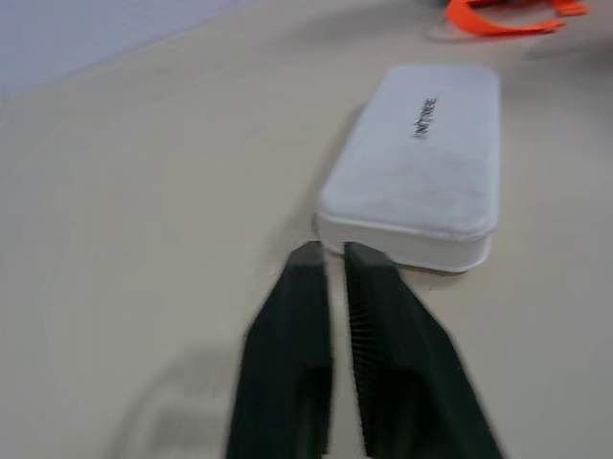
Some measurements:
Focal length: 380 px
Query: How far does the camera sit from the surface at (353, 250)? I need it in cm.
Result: 8.9 cm
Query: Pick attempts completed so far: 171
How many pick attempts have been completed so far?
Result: 171 pick attempts
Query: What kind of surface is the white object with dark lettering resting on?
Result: It is resting on a plain, pale beige surface.
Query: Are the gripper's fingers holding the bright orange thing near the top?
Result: No, they aren't.
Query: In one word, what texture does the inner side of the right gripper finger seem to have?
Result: Ridged
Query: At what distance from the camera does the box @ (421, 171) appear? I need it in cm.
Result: 15.9 cm
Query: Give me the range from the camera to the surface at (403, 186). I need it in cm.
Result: 15.5 cm
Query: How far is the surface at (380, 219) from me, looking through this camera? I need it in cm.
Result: 14.6 cm
